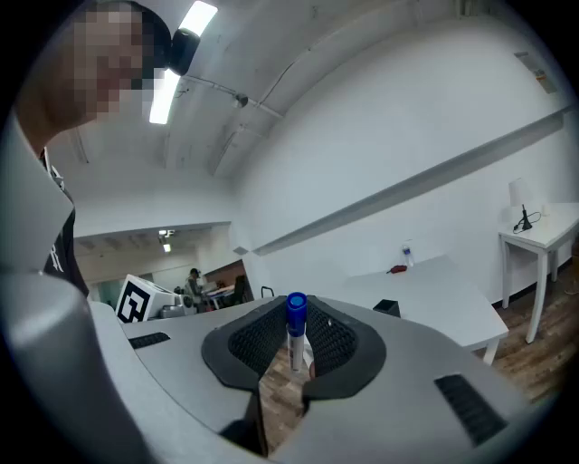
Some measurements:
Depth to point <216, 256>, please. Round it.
The camera is 333cm from point <216, 256>.

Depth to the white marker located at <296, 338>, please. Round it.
The camera is 10cm from the white marker located at <296, 338>.

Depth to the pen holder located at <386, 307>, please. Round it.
The camera is 51cm from the pen holder located at <386, 307>.

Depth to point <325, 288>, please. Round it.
The camera is 152cm from point <325, 288>.

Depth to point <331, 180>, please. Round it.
The camera is 120cm from point <331, 180>.

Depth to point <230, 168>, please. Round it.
The camera is 215cm from point <230, 168>.

